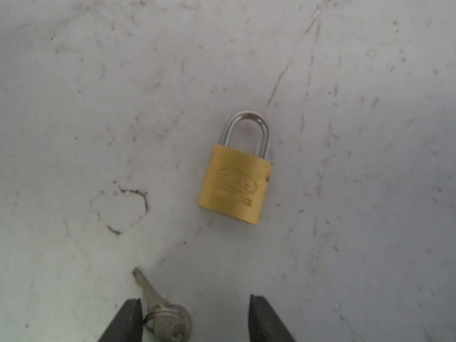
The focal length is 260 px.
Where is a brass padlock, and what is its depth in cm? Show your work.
Pixel: (239, 172)
Edge pixels: (211, 156), (270, 172)
Apparent size = √((270 − 211)² + (172 − 156)²) = 61 px
Physical size ≈ 2.4 cm
Distance = focal length × physical size / apparent size = 260 × 2.4 / 61 = 10.2 cm
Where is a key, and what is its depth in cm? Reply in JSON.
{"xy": [170, 320], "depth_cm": 10.2}
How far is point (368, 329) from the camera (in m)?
0.100
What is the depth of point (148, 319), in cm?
10.2
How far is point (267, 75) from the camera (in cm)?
11.6
